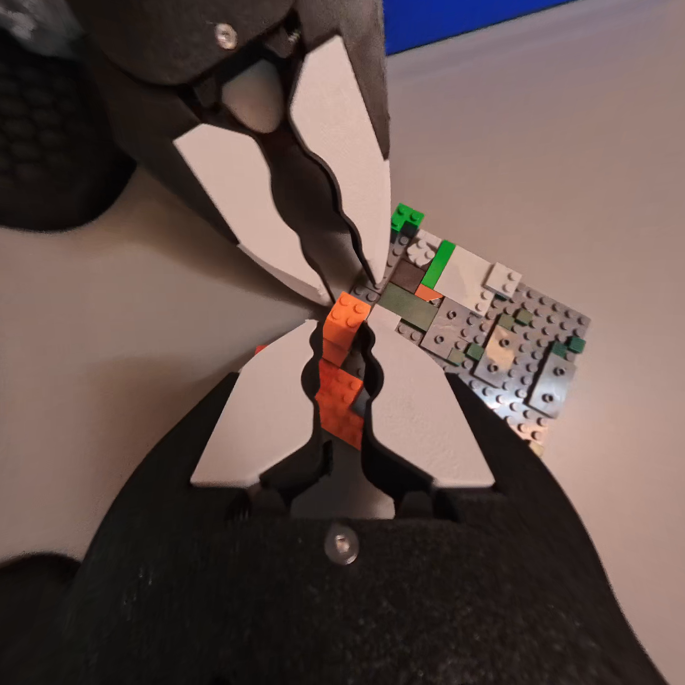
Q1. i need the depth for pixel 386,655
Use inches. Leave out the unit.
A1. 1.5

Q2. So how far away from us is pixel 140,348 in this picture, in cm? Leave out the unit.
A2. 16.1

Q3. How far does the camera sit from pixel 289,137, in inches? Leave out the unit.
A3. 7.3

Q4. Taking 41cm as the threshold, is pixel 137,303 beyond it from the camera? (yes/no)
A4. no

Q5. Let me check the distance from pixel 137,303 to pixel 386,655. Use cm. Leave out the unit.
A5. 18.9

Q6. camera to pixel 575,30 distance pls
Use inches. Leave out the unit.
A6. 8.2

